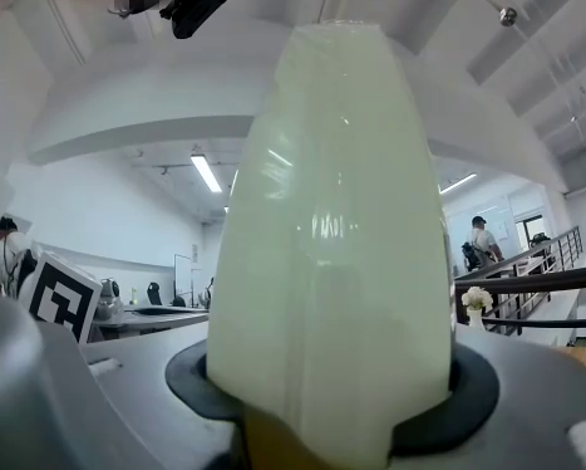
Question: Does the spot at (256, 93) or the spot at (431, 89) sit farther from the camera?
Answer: Probably the spot at (431, 89).

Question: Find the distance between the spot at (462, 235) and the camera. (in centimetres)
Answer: It's about 410.7 cm away.

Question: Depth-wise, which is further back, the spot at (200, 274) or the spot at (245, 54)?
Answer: The spot at (200, 274), by depth.

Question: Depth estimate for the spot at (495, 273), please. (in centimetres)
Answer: 109.8 cm.

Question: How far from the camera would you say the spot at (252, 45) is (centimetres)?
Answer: Maybe 113.9 cm.

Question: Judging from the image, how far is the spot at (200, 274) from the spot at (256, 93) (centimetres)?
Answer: It comes to 612.0 cm.

